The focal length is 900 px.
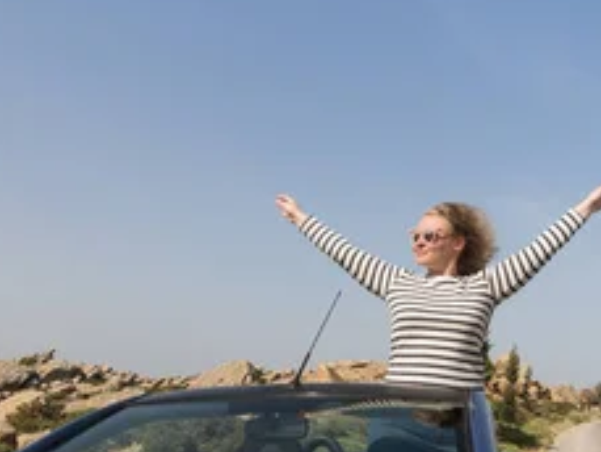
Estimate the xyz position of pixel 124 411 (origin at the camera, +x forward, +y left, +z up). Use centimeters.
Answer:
(310, 57, -63)

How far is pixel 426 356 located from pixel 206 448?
1.53m

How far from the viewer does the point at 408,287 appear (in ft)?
14.6

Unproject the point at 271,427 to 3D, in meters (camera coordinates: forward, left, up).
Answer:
(2.97, 0.09, -0.67)

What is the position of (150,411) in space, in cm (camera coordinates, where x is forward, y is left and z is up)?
(307, 48, -62)

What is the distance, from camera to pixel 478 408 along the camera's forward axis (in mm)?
2938

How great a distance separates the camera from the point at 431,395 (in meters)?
3.03

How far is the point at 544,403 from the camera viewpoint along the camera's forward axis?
70438mm

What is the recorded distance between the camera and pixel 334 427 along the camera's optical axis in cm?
295

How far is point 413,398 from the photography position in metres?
3.00

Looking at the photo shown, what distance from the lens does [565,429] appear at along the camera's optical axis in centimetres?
4465

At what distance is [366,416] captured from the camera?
292 cm

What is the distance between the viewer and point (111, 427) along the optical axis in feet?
9.80
